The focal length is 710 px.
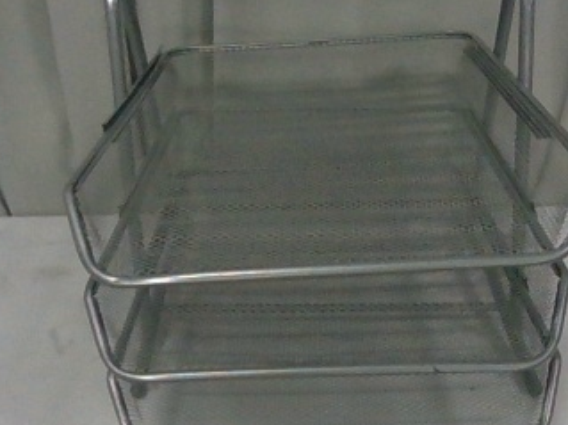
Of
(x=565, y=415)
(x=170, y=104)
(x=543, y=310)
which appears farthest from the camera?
(x=170, y=104)

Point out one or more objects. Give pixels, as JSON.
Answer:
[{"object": "rack", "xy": [330, 240]}]

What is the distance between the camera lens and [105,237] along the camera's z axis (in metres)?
0.38

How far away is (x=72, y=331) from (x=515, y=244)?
351 millimetres

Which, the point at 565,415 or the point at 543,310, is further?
the point at 565,415

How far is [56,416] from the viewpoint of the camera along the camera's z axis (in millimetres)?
479

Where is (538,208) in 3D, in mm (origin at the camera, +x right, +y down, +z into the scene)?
(140, -2, 390)

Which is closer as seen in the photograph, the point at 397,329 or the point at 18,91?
the point at 397,329

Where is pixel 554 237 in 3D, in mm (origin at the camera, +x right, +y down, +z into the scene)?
(135, 13, 353)

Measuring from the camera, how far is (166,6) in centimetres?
62.8

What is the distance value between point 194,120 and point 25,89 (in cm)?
16.3

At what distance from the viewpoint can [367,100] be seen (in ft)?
2.22

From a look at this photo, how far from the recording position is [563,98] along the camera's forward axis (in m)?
0.68

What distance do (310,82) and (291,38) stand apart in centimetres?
4.5

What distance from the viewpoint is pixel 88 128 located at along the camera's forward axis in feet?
2.23

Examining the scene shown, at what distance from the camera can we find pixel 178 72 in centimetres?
63.5

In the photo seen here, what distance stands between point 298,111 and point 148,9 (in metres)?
0.16

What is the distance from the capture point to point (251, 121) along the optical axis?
26.93 inches
